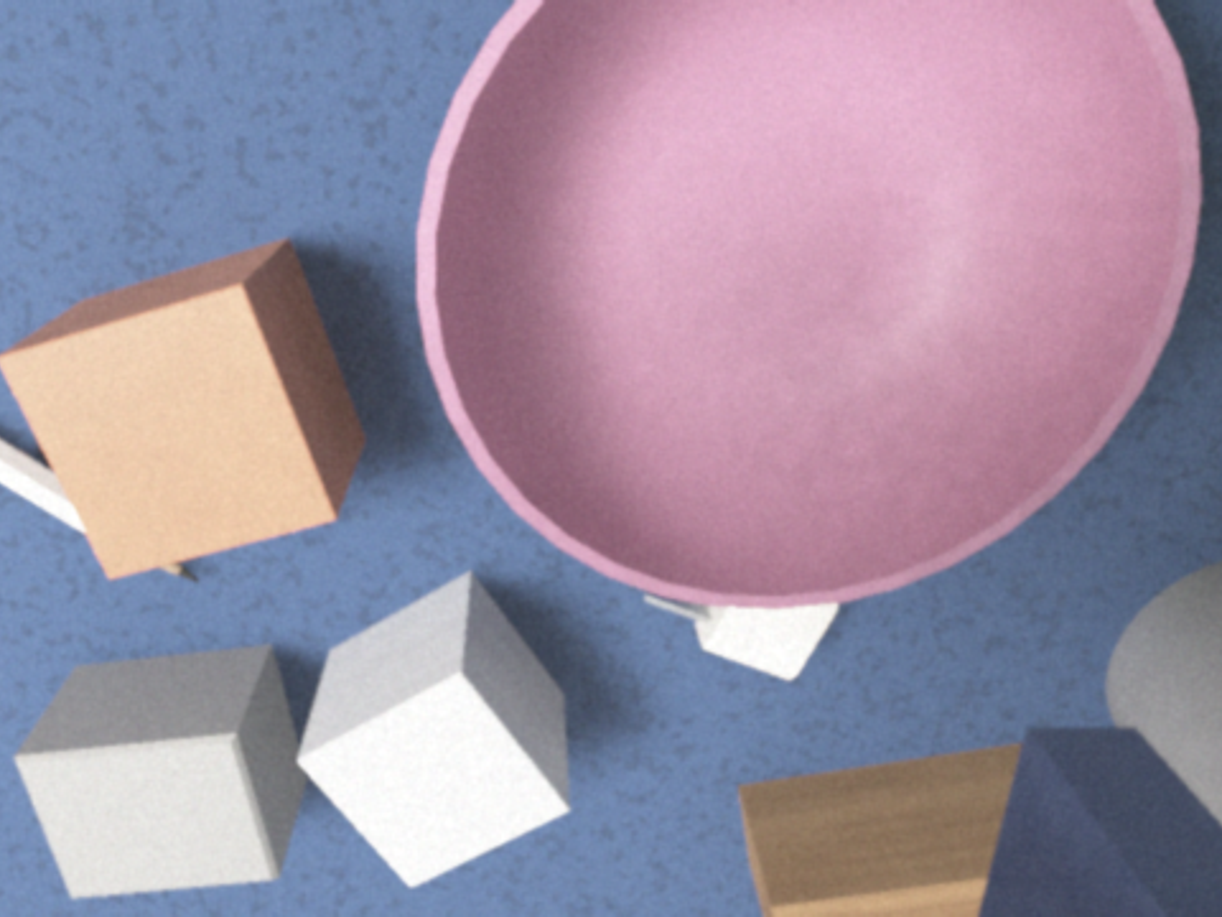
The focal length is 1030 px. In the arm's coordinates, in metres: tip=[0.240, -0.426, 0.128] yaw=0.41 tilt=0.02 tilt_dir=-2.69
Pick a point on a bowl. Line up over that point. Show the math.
Bowl: pixel (803, 276)
Going straight down, the gripper lands at: (452, 384)
Error right in the image ≈ 0.070 m
Error up in the image ≈ 0.011 m
Image right, in the arm's axes = (cos(yaw), sin(yaw)) = (cos(0.41), sin(0.41)) = (0.917, 0.399)
Image up, in the arm's axes = (-sin(yaw), cos(yaw)) = (-0.399, 0.917)
Move = error right × image right + error up × image up = 0.070 × (0.917, 0.399) + 0.011 × (-0.399, 0.917) = (0.060, 0.038) m
Target = tip + move = (0.240, -0.426) + (0.060, 0.038) = (0.300, -0.388) m
Distance to move = √(0.060² + 0.038²) = 0.071 m
Lined up to begin with (within 0.02 m)? 0.071 ≥ 0.02, so no
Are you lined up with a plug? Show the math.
Plug: pixel (757, 632)
Going straight down, the gripper lands at: (452, 384)
Error right in the image ≈ 0.066 m
Error up in the image ≈ -0.068 m
Image right, in the arm's axes = (cos(yaw), sin(yaw)) = (cos(0.41), sin(0.41)) = (0.917, 0.399)
Image up, in the arm's axes = (-sin(yaw), cos(yaw)) = (-0.399, 0.917)
Move = error right × image right + error up × image up = 0.066 × (0.917, 0.399) + (-0.068) × (-0.399, 0.917) = (0.088, -0.036) m
Target = tip + move = (0.240, -0.426) + (0.088, -0.036) = (0.328, -0.462) m
Distance to move = √(0.088² + (-0.036)²) = 0.095 m
Lined up (within 0.02 m)? 0.095 ≥ 0.02, so no
